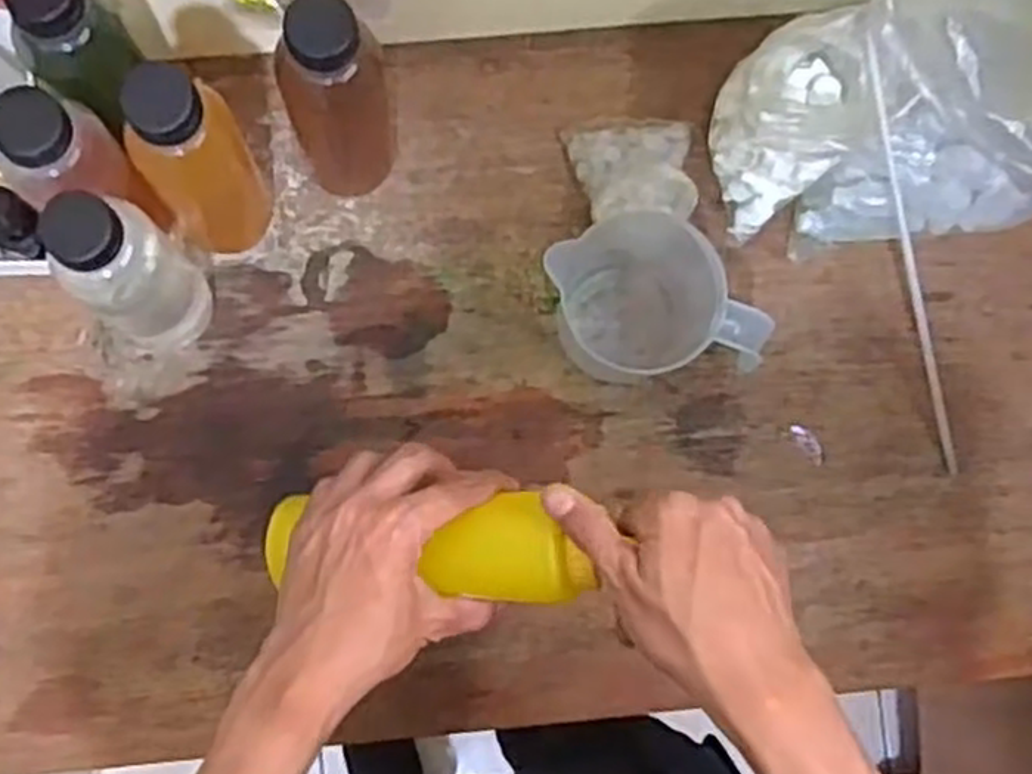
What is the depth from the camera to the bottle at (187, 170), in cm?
63.4
